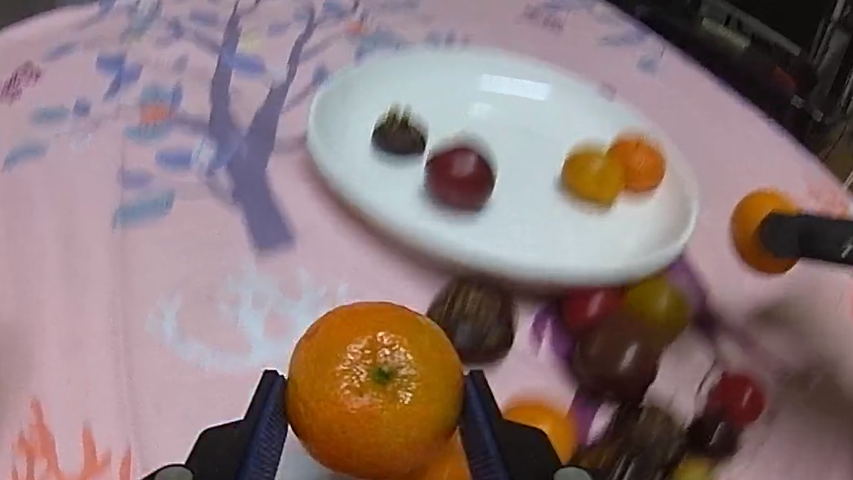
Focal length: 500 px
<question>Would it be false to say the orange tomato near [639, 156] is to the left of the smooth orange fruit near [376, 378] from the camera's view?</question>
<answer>yes</answer>
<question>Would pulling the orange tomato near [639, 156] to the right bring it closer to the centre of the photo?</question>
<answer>no</answer>
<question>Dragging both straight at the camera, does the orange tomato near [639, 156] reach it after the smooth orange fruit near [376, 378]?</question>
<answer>yes</answer>
